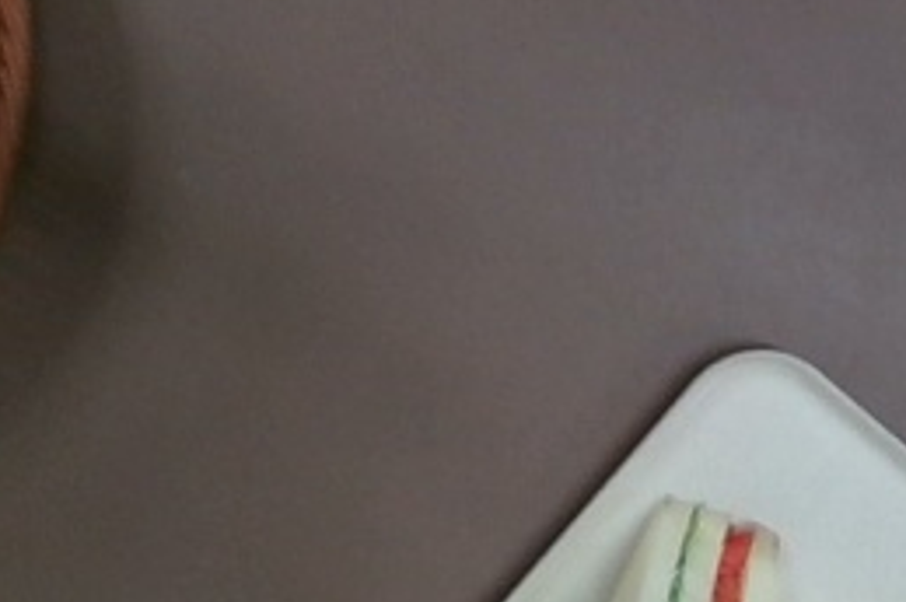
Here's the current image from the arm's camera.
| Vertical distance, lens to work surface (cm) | 51.6 |
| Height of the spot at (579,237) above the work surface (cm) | 0.0 |
